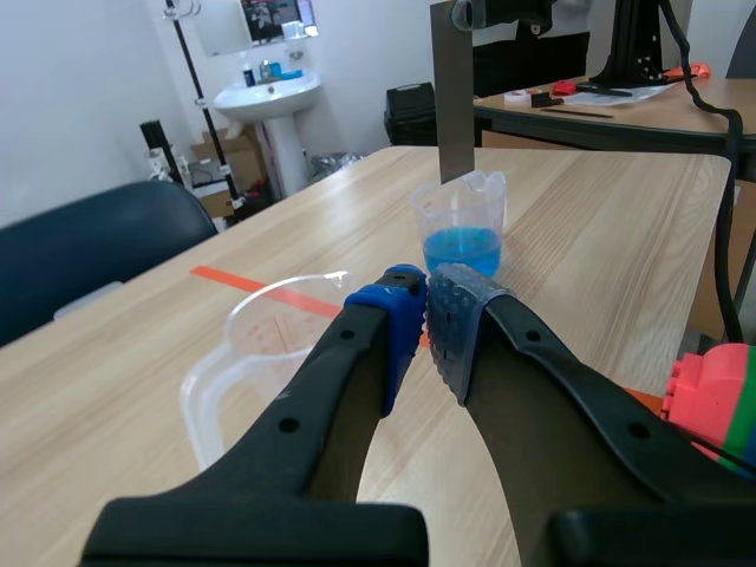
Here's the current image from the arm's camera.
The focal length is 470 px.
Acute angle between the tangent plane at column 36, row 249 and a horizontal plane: 65 degrees
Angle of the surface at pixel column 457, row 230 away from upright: 1 degree
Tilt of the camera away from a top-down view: 60 degrees
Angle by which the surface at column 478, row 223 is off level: 87 degrees
